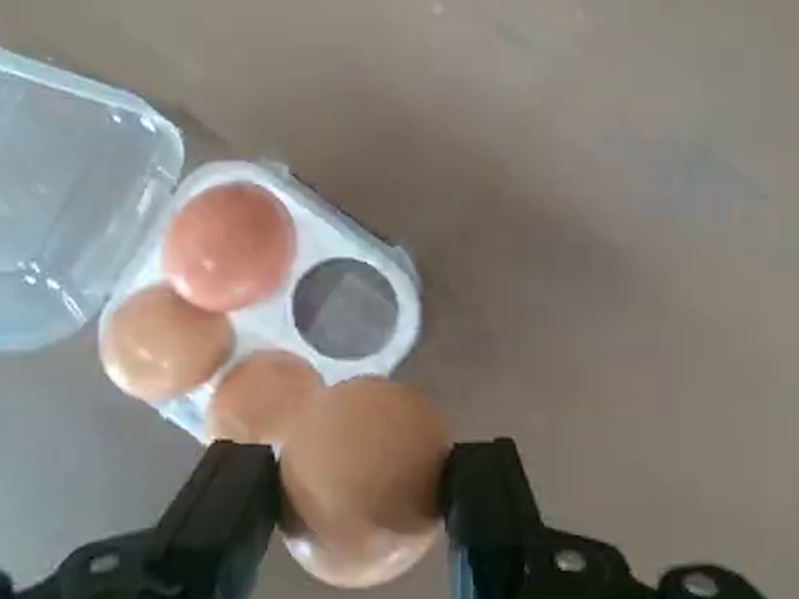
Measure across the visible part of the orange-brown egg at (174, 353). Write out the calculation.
Real size ≈ 4.0 cm
Opposite edges: (110, 319), (212, 373)
Apparent size = sqrt((212 - 110)^2 + (373 - 319)^2) = 115 px
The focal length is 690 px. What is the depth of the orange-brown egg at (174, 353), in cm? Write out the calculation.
Depth = focal length * real size / apparent size = 690 * 4.0 / 115 = 24.0 cm
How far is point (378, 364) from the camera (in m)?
0.259
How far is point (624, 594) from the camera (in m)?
0.093
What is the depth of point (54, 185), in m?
0.241
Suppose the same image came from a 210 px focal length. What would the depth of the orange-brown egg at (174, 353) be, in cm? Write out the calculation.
Depth = focal length * real size / apparent size = 210 * 4.0 / 115 = 7.3 cm
